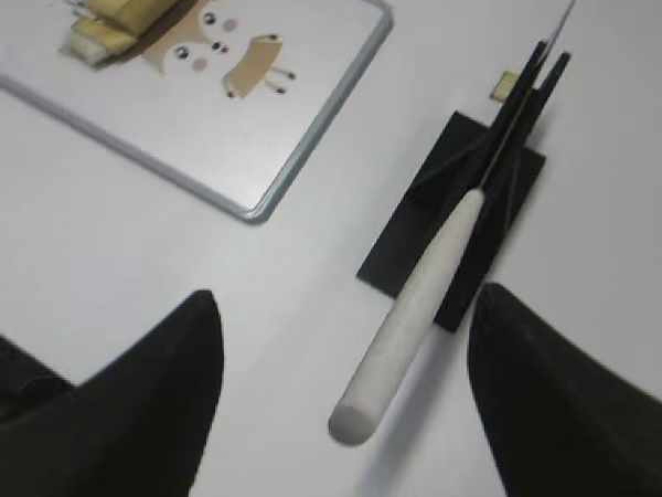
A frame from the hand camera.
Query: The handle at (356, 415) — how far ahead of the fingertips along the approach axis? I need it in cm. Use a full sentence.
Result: Depth-wise, along the approach, the handle at (356, 415) lies in front of the fingers by 7.0 cm.
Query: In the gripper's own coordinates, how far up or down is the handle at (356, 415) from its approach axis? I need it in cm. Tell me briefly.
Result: You'd move 9.4 cm down.
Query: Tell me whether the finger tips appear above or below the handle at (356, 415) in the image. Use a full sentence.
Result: In the image, the finger tips are above the handle at (356, 415).
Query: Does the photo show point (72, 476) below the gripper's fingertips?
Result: Yes.
